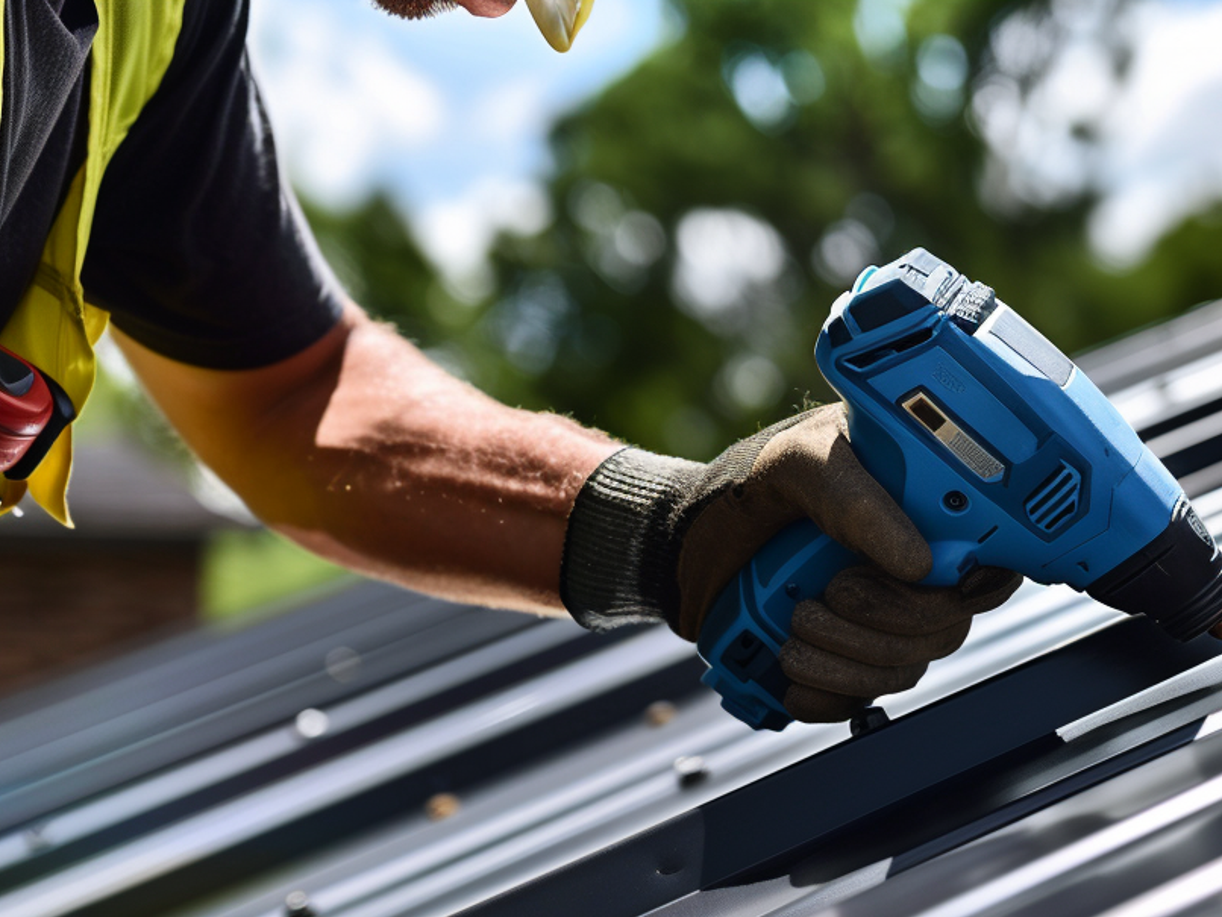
Where along the depth axis is the point at (229, 217), counting from the camera?
1. 0.913 meters 2. 0.597 meters
1
How far does the work glove at (722, 528) sit from the blue power drill at (978, 479)?
1. 0.252 meters 2. 0.122 meters
2
Estimate the distance between the camera and the blue power drill at (978, 479).
1. 0.432 meters 2. 0.715 meters 3. 1.182 meters
2
